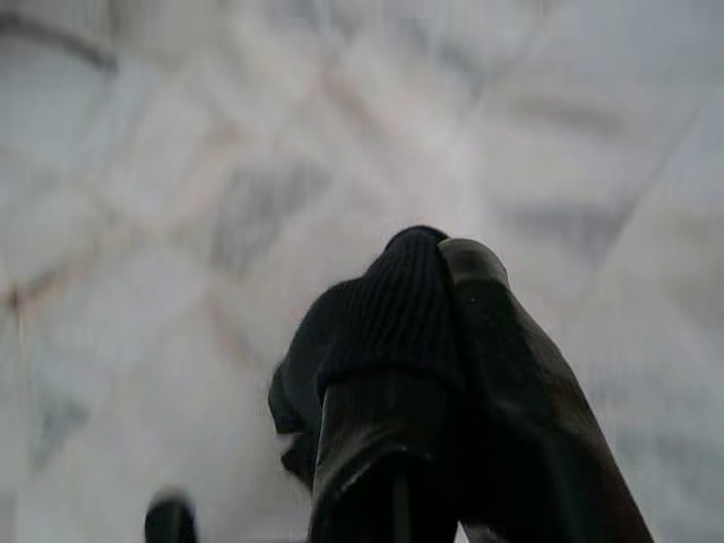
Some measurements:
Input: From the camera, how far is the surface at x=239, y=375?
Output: Around 706 mm.
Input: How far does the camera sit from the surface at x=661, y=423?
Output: 649 mm from the camera.
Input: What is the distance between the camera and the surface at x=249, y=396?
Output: Around 693 mm.
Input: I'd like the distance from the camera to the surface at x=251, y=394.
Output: 694 mm from the camera.
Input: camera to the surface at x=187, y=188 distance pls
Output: 813 mm or so.
